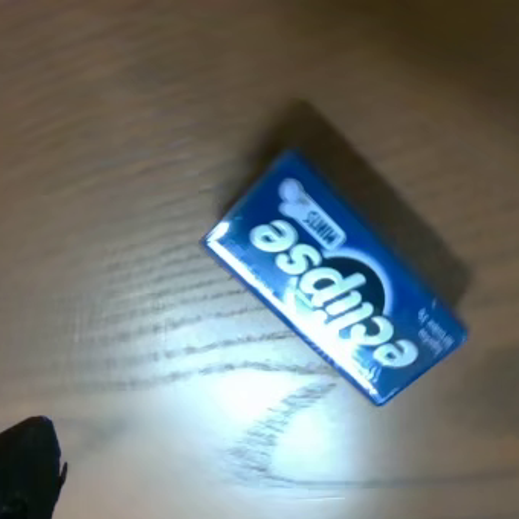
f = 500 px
Measure how far the blue packet seen at (290, 238) is from the gripper's fingertips. Answer in a sentence.
It measures 0.06 m.
